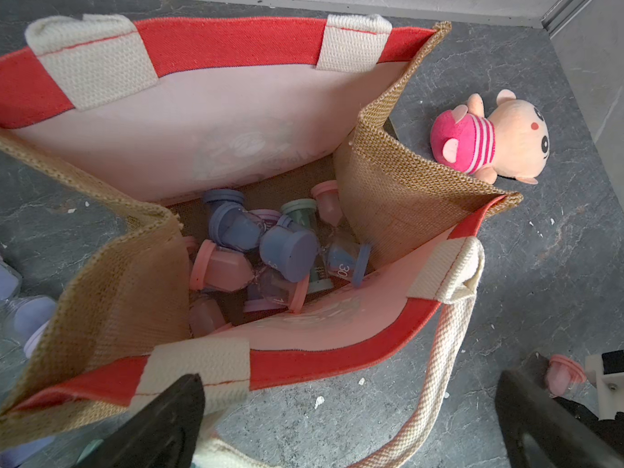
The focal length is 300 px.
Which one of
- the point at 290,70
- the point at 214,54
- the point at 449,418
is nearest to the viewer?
the point at 214,54

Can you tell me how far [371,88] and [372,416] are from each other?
32.5cm

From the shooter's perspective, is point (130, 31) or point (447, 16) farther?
point (447, 16)

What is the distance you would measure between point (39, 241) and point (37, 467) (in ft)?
0.615

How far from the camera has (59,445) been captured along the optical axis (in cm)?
30.4

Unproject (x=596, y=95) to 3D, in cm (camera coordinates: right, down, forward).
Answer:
(57.1, -25.9, 52.7)

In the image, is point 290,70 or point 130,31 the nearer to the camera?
point 130,31

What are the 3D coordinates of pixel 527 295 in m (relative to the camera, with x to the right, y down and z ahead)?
(0.324, 0.087, 0.417)

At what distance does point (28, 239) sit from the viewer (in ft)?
1.100

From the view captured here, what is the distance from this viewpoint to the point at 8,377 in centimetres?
30.9

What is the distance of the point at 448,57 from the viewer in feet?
1.636

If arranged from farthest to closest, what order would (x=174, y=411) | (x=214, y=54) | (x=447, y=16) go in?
(x=447, y=16) > (x=214, y=54) > (x=174, y=411)

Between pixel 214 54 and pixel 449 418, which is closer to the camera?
pixel 214 54

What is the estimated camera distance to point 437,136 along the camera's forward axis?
1.304ft

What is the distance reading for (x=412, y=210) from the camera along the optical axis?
209mm

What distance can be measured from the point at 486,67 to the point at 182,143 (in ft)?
1.818

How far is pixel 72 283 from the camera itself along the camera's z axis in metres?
0.118

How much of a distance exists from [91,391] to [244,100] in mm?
161

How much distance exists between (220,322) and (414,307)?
223 mm

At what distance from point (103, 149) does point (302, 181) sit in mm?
224

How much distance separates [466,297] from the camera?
14.4 centimetres

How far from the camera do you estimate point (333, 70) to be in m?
0.189

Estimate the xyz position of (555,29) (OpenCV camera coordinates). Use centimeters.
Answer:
(51.6, -40.6, 56.4)
